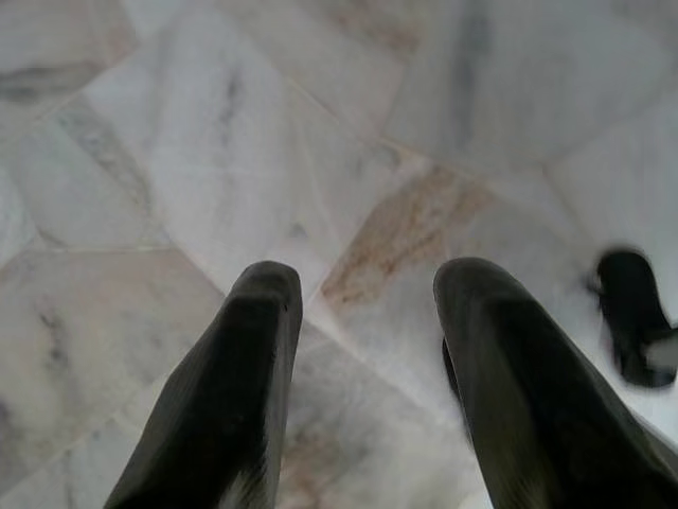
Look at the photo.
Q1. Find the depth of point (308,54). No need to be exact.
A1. 65 cm

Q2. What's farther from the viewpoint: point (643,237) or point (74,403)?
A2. point (74,403)

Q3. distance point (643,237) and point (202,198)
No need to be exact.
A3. 64 cm

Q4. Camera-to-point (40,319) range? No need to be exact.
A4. 73 cm

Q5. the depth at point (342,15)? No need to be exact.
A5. 64 cm

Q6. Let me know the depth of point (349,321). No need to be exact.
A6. 65 cm

